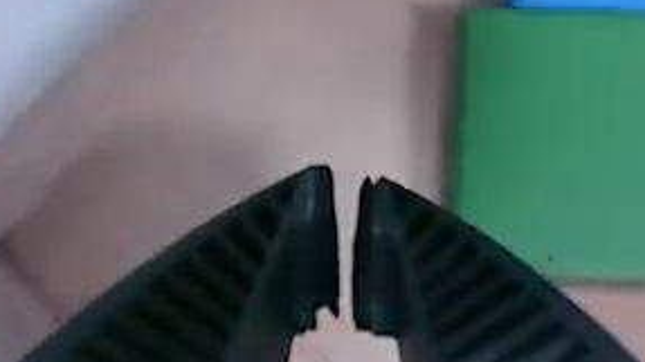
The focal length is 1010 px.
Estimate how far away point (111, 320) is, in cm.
9.7
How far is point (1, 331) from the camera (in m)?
0.14
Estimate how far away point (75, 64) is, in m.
0.14
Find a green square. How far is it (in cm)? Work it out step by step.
Position in the image: (596, 113)
Opposite edges: (586, 278), (599, 14)
Size in pixels = √((599 - 586)² + (278 - 14)²) = 264 px
True size ≈ 3.5 cm
Distance from the camera = focal length · true size / size in pixels = 1010 · 3.5 / 264 = 13.4 cm
